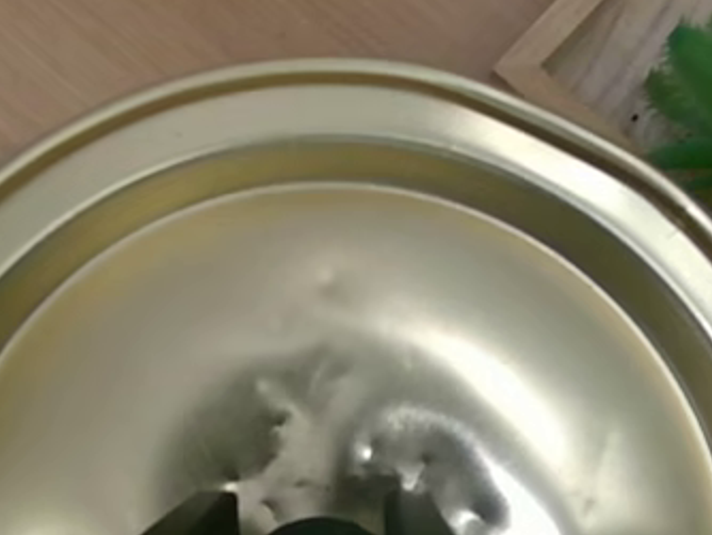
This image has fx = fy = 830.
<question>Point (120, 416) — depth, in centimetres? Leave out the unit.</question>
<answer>14.4</answer>
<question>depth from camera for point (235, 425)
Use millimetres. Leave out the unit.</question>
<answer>143</answer>
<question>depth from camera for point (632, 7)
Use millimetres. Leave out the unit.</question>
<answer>212</answer>
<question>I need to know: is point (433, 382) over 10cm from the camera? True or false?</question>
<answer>True.</answer>
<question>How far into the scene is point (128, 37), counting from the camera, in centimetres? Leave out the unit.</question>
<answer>22.7</answer>
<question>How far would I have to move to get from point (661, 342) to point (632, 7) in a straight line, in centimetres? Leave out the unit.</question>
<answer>11.2</answer>
